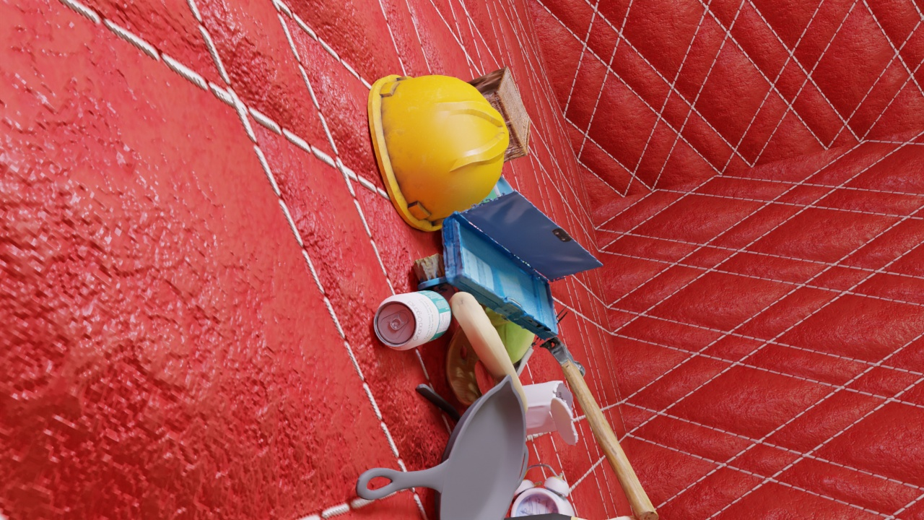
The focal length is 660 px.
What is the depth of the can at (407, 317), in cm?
68.3
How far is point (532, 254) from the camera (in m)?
0.768
